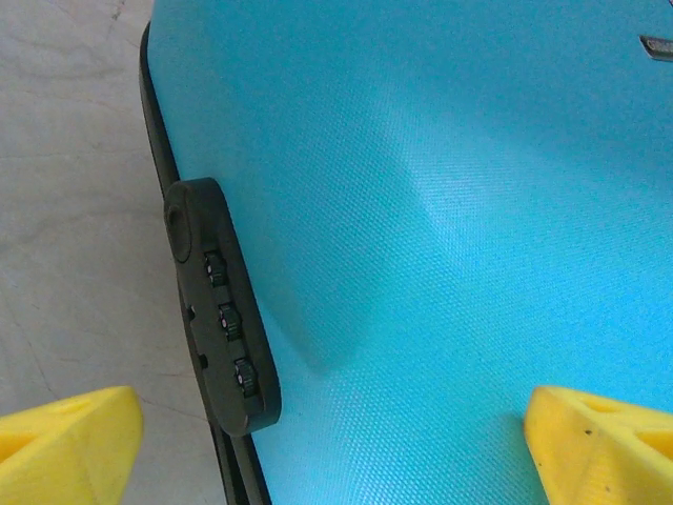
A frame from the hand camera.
Operator: What is the distance between the camera and the surface at (444, 29)?
A) 14.8 cm
B) 5.0 cm
C) 2.9 cm
D) 8.6 cm
Robot: A
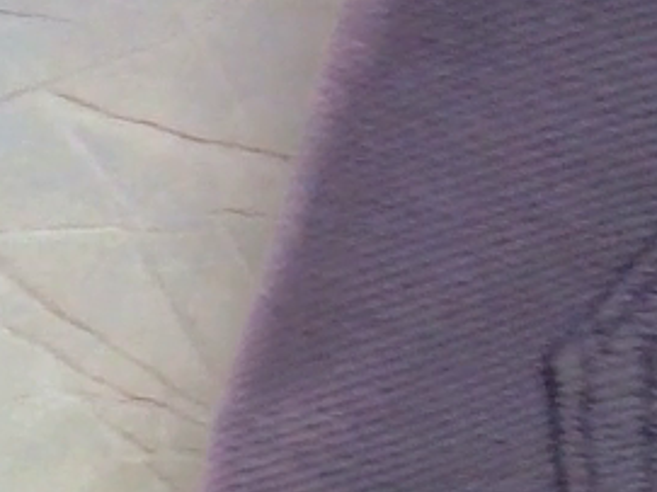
Operator: What is the distance between the camera and the surface at (161, 255)?
A) 18.8 cm
B) 30.3 cm
C) 11.6 cm
D) 7.2 cm
Robot: C
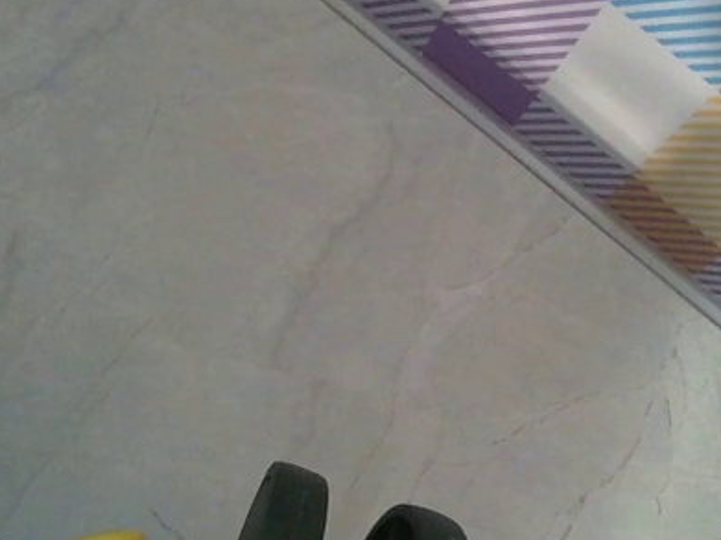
Operator: What is the distance between the camera and the surface at (426, 11)?
A) 52.0 cm
B) 33.8 cm
C) 123.4 cm
D) 80.1 cm
Robot: A
